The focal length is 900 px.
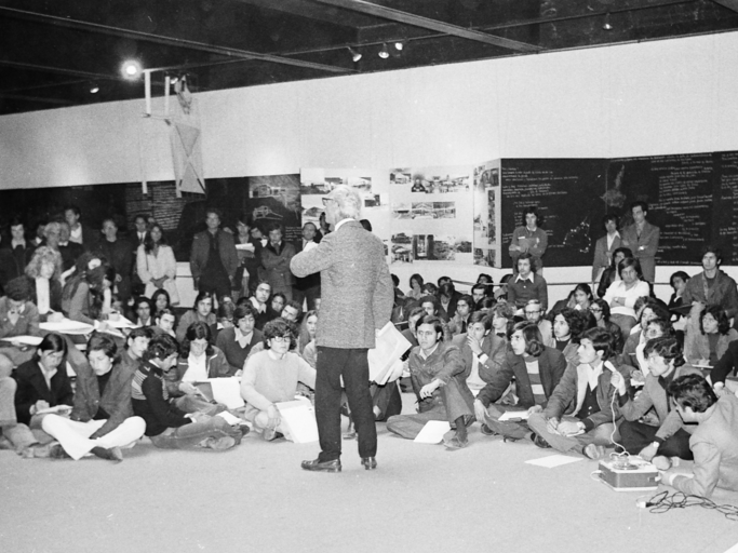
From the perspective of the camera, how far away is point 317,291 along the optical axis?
38.2 feet

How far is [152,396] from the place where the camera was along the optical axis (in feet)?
20.8

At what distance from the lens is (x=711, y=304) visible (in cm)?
937

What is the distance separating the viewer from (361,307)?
5.37m

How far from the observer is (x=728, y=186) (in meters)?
10.00

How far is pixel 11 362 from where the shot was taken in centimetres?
729

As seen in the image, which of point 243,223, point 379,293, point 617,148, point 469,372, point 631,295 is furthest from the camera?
point 243,223

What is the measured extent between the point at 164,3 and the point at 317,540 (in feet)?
22.1

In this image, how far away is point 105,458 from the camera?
234 inches

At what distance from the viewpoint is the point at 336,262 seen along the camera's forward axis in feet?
17.7

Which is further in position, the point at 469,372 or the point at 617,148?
the point at 617,148

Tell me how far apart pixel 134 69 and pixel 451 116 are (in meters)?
4.11

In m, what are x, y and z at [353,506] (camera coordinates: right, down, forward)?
(-0.08, 1.21, 4.73)

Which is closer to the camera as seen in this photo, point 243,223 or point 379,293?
point 379,293

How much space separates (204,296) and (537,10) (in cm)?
466

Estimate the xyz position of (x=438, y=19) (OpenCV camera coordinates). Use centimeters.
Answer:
(73, -272, 953)

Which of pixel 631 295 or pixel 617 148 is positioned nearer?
pixel 631 295

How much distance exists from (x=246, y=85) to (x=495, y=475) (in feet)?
28.9

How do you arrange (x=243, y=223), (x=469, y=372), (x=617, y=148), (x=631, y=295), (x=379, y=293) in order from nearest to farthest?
(x=379, y=293) < (x=469, y=372) < (x=631, y=295) < (x=617, y=148) < (x=243, y=223)

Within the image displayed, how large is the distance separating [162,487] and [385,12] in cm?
569

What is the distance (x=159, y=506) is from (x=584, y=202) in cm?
728

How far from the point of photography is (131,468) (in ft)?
18.8

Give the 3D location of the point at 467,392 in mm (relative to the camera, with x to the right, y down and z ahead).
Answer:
(724, 855, 6608)
